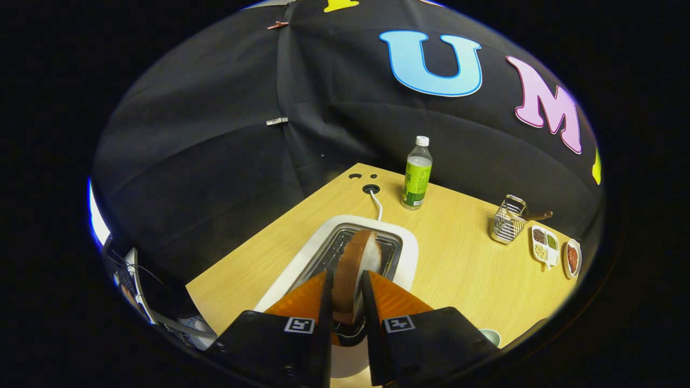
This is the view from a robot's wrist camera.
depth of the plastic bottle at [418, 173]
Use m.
The plastic bottle at [418, 173] sits about 0.418 meters away.
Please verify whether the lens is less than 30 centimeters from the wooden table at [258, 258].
no
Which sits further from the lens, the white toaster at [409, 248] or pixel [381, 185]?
It's pixel [381, 185].
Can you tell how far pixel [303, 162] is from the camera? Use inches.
About 34.8 inches.
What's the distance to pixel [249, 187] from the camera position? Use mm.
691 millimeters, roughly.
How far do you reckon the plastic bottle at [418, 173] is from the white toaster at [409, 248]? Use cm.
Best guess: 29.3 centimeters.
